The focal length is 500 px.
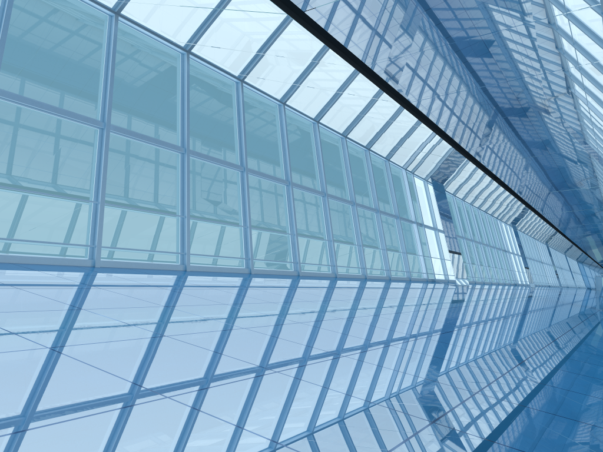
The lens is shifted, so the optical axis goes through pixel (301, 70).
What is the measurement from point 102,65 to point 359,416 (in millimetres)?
59879

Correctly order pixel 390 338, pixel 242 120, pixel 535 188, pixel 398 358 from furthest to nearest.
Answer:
1. pixel 535 188
2. pixel 242 120
3. pixel 390 338
4. pixel 398 358

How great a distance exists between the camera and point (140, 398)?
236 cm

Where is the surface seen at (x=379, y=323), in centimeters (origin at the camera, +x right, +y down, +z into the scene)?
(95, 307, 606)

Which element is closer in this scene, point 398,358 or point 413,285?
point 398,358

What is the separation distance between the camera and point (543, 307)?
14.1 m

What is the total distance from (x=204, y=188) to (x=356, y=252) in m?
17.6

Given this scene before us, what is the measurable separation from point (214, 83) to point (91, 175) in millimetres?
16678

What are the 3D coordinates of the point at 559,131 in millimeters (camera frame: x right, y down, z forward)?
(5905, 1395, 11427)

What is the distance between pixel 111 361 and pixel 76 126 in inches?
2298

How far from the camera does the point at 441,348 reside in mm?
4971

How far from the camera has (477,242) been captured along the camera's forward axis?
29882mm

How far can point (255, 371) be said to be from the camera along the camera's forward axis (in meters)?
3.11

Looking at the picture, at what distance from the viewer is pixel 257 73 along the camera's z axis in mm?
11214

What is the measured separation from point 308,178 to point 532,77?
110ft

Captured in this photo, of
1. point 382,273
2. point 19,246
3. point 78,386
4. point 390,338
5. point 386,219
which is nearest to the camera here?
point 78,386

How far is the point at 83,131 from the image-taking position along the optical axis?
55.5 metres

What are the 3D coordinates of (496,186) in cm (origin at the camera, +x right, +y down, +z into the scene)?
(694, 412, 1778)

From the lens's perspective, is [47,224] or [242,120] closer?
[242,120]

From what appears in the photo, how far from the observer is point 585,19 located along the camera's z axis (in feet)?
22.1

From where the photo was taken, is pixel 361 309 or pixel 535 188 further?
pixel 535 188

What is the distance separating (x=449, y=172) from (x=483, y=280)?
13634mm

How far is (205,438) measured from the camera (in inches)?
79.7
